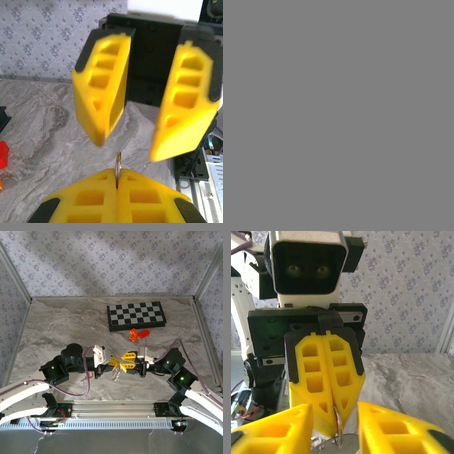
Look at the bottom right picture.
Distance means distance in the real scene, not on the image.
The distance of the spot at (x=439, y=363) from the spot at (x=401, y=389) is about 28.2 cm.
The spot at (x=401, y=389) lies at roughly 58.5 cm from the camera.
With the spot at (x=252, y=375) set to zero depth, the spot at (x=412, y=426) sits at -33.4 cm.
